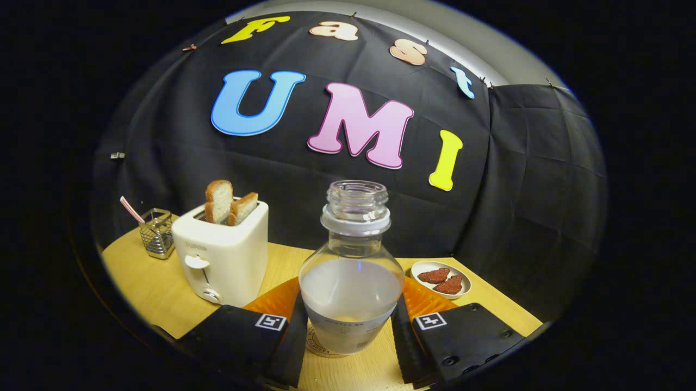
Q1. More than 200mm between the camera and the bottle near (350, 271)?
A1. no

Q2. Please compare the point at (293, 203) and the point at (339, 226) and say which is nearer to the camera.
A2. point at (339, 226)

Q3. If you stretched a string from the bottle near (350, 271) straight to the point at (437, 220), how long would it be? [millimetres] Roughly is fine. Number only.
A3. 765

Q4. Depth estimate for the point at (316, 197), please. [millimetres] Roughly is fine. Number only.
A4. 540

